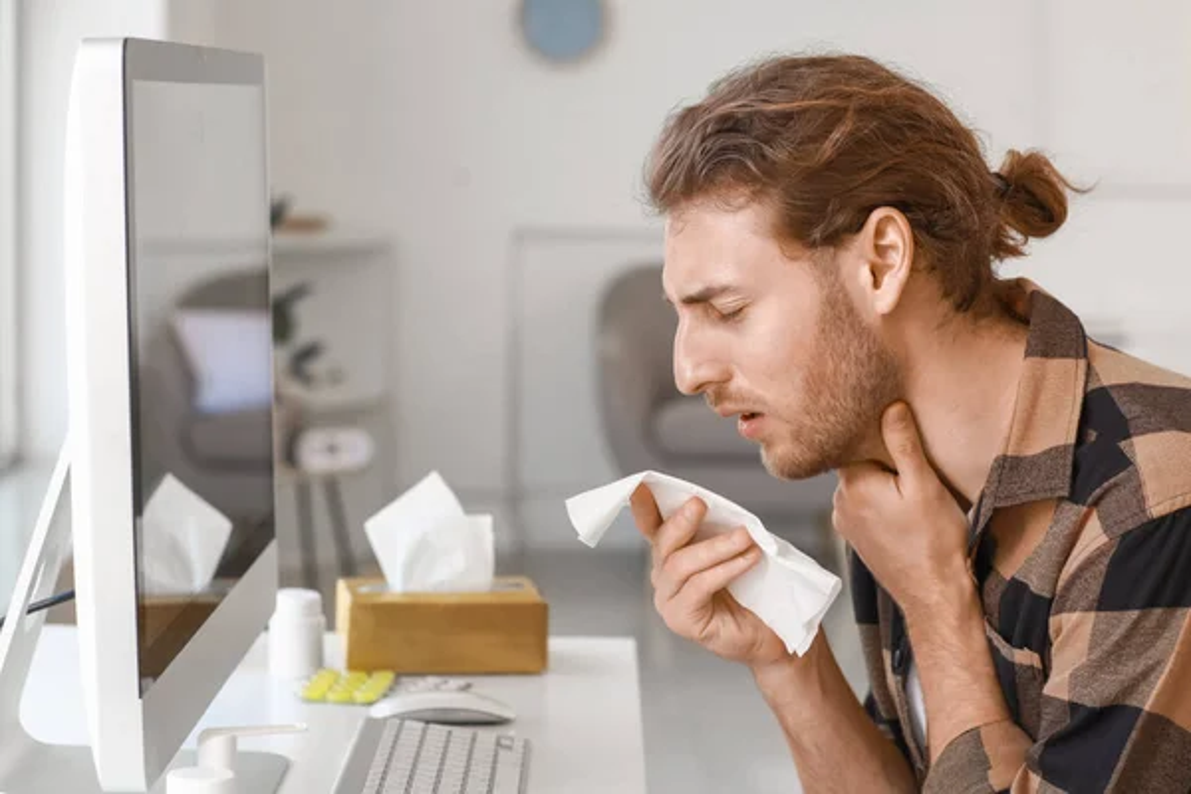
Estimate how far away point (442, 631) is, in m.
3.73
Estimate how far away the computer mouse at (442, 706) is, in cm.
352.6
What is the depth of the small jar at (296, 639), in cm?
372.6
